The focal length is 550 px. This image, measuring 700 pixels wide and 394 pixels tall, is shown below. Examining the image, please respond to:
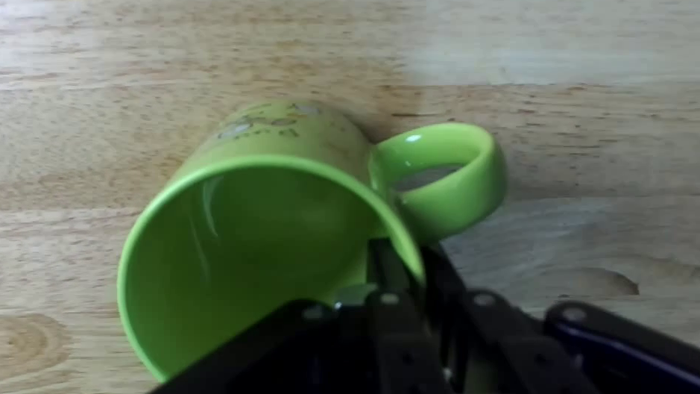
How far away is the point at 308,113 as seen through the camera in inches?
8.06

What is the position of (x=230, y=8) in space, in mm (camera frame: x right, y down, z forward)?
(-48, -75, 217)

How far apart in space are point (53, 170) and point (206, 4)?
0.316ft

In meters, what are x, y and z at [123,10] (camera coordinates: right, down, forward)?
(-0.089, -0.073, 0.212)

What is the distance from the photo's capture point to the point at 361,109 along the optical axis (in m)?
0.235

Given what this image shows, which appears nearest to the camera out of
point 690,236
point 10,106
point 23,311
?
point 10,106

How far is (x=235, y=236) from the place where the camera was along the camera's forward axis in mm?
236

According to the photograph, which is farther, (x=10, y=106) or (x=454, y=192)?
(x=10, y=106)

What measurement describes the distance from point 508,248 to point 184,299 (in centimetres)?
15.3

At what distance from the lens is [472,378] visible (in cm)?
12.0

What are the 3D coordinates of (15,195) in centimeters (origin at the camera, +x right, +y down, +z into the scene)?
(-14.5, -0.1, 22.8)

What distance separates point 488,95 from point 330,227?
8.9cm

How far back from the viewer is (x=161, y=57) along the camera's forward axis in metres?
0.219

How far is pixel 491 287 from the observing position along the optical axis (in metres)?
0.269

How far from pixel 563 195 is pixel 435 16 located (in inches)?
3.98

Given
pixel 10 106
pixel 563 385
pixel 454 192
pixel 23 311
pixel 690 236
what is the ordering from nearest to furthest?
1. pixel 563 385
2. pixel 454 192
3. pixel 10 106
4. pixel 23 311
5. pixel 690 236

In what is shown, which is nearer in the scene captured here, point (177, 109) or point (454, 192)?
point (454, 192)

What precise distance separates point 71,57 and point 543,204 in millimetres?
214

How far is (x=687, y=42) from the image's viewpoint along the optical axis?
0.244 meters

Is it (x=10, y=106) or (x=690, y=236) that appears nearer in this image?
(x=10, y=106)

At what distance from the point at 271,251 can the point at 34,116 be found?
114 millimetres

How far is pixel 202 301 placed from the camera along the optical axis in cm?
20.1

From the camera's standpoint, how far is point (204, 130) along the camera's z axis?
0.230 meters
